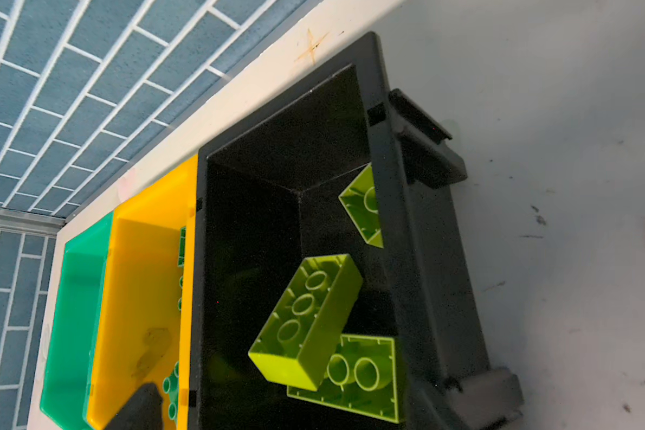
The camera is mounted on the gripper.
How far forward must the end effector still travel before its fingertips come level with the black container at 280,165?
14.4 cm along the approach axis.
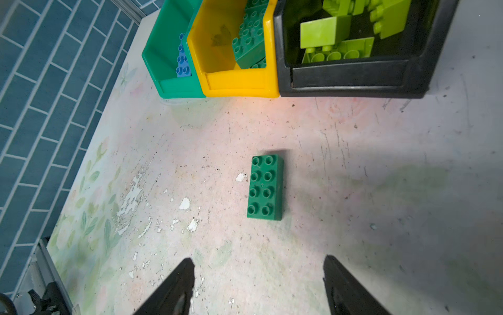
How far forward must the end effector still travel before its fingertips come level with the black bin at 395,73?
8.9 cm along the approach axis.
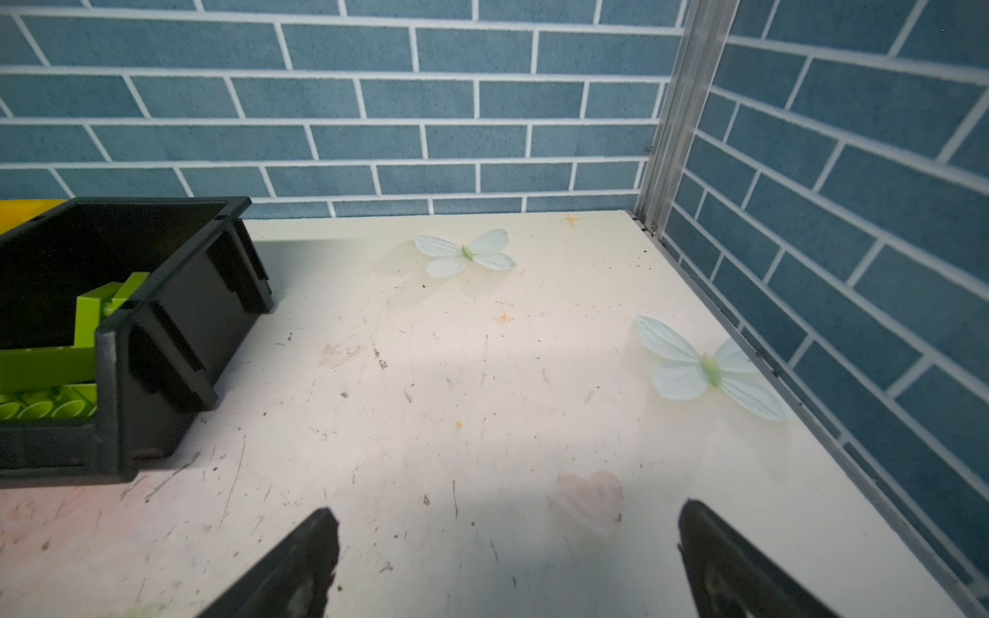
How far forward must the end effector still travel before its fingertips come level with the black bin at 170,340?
10.5 cm along the approach axis.
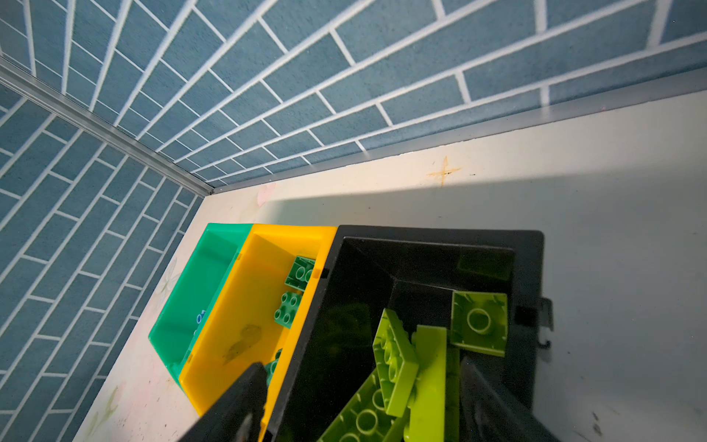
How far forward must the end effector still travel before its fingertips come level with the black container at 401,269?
9.7 cm along the approach axis.
